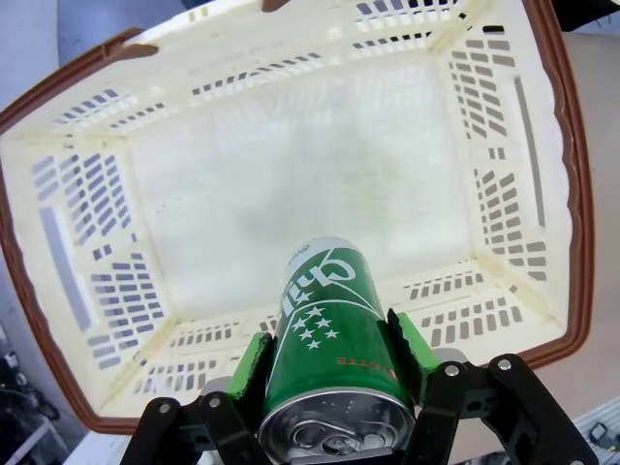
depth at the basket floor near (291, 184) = 36.2 centimeters
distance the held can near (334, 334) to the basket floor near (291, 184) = 26.5 centimeters
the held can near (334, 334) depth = 11.3 centimeters
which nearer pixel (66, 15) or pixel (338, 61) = Pixel (338, 61)
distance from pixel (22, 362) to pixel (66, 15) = 194.4 centimeters
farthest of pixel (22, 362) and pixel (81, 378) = Pixel (22, 362)
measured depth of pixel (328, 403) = 8.9 centimeters
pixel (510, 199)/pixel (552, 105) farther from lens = Pixel (510, 199)
